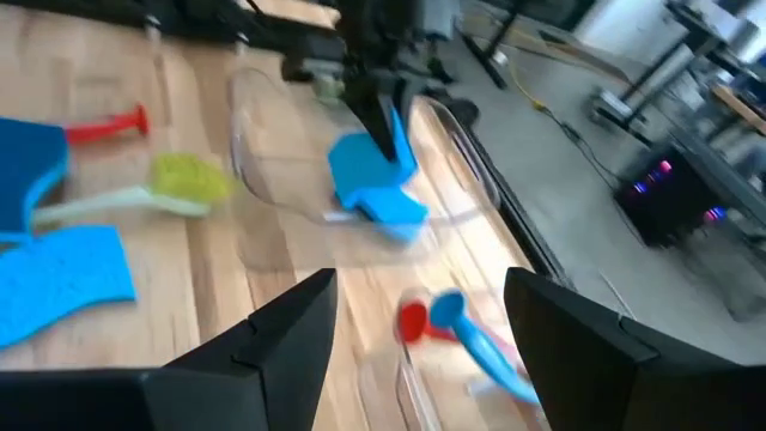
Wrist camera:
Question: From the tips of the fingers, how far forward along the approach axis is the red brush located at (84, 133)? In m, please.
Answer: 0.253 metres

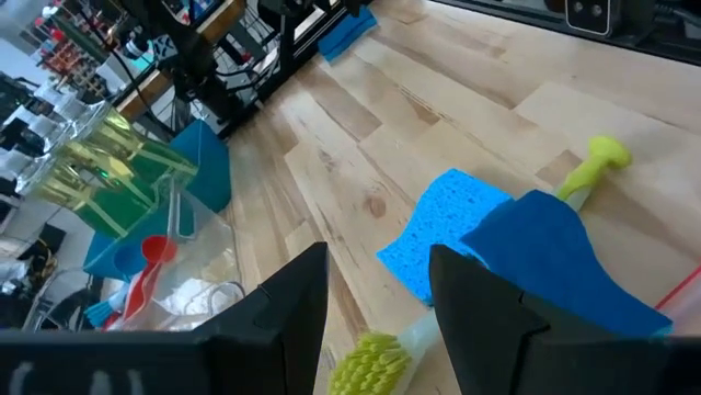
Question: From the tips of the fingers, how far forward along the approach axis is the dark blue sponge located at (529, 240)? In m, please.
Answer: 0.104 metres

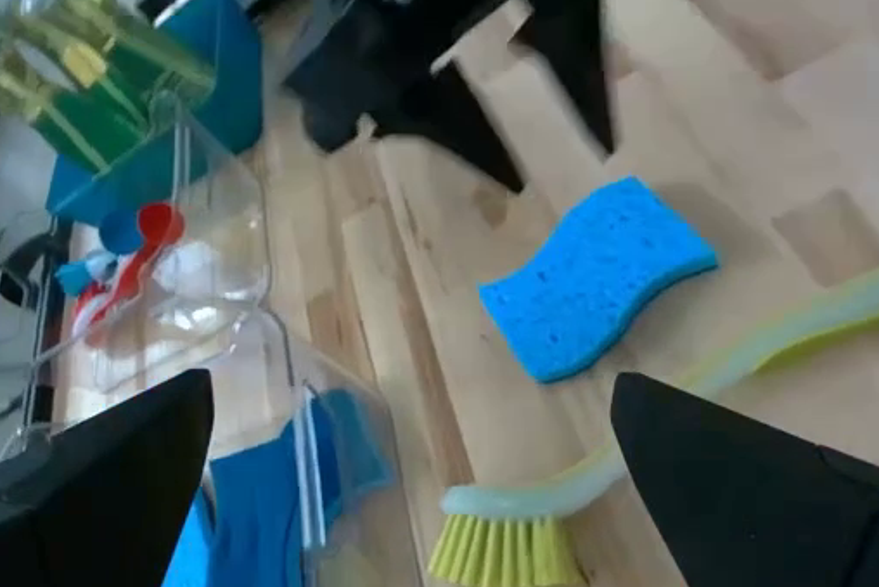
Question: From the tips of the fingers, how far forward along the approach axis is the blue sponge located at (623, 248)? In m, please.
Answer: 0.182 metres

